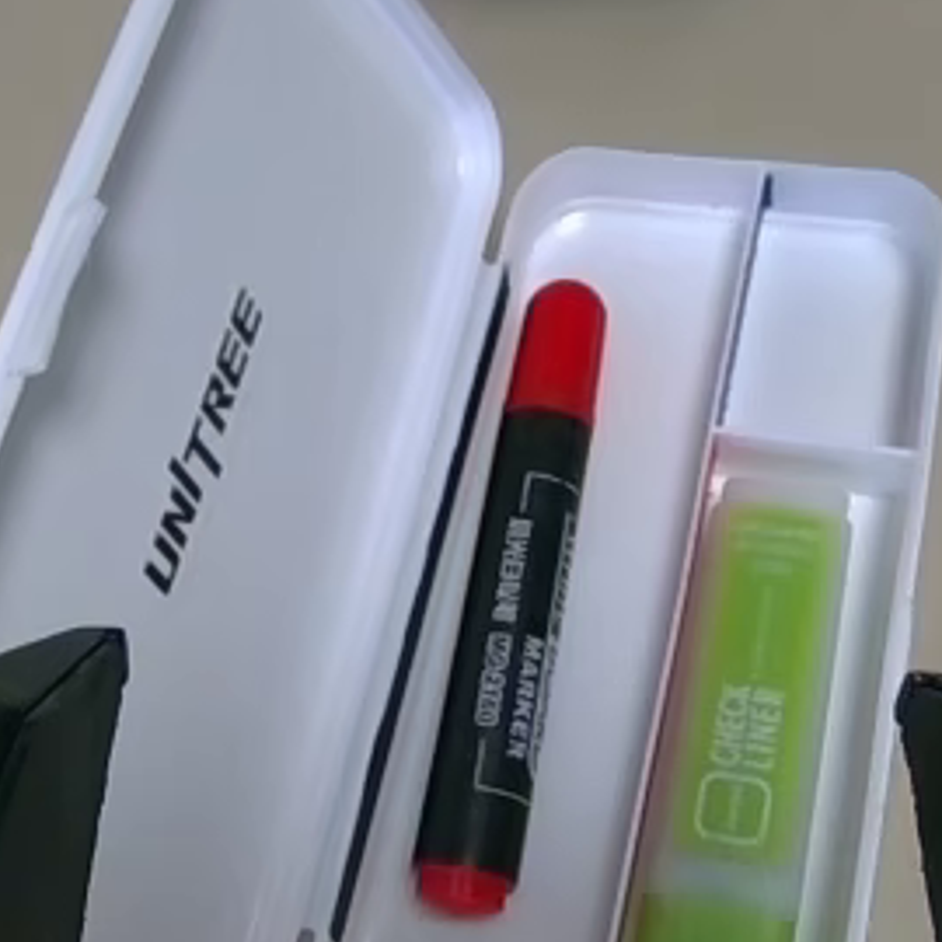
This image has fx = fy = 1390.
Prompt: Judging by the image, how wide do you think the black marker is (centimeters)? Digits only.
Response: 1.7

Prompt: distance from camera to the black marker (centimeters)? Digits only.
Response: 24.8

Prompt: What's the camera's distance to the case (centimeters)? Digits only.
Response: 22.9

